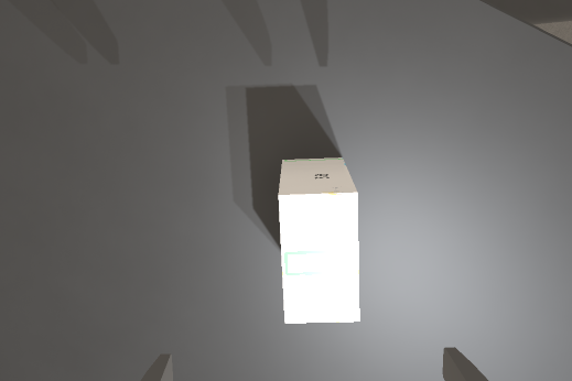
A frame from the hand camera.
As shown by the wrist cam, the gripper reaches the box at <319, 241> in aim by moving up.
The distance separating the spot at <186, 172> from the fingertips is 17.8cm.
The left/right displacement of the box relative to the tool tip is 1.1cm right.
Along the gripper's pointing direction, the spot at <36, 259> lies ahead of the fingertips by 16.6cm.
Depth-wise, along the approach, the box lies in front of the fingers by 7.9cm.
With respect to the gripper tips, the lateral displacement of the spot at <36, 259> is 18.3cm left.
